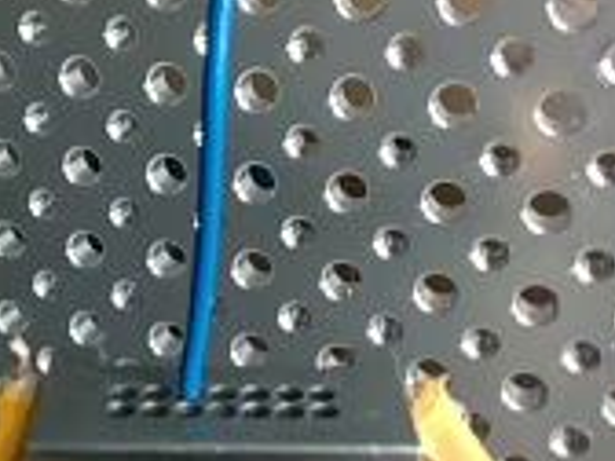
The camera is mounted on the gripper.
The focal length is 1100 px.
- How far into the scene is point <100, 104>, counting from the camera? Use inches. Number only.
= 9.4
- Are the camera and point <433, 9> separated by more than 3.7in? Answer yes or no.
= yes
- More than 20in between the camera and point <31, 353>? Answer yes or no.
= no
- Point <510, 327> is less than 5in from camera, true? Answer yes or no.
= no
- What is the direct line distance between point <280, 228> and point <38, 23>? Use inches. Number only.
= 2.7
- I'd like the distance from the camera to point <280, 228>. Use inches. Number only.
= 9.4
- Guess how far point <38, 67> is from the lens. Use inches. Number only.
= 9.4
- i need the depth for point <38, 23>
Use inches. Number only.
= 9.4
